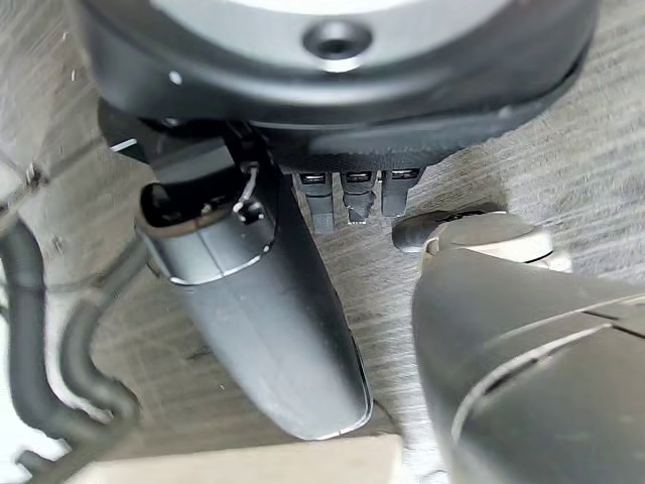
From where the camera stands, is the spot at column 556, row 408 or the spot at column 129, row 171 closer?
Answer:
the spot at column 556, row 408
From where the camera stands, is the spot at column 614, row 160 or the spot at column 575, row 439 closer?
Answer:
the spot at column 575, row 439
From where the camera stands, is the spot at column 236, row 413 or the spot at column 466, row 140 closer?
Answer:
the spot at column 466, row 140
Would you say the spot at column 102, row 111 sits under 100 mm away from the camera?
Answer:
yes
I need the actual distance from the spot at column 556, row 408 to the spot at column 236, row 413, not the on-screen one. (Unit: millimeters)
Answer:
approx 871 mm
